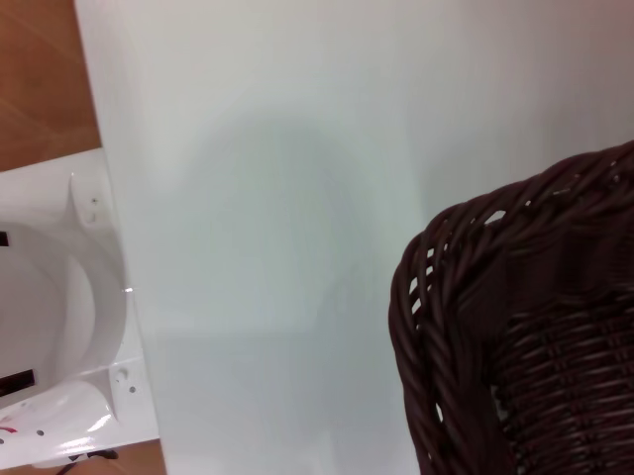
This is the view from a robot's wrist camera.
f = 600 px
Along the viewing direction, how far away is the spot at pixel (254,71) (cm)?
About 27.9 cm
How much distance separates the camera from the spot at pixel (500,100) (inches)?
About 10.5 in
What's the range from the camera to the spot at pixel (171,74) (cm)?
About 28.3 cm
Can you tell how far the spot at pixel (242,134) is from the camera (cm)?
About 27.8 cm
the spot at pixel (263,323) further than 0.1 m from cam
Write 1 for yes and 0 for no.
1
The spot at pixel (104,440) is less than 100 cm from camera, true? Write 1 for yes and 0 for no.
1
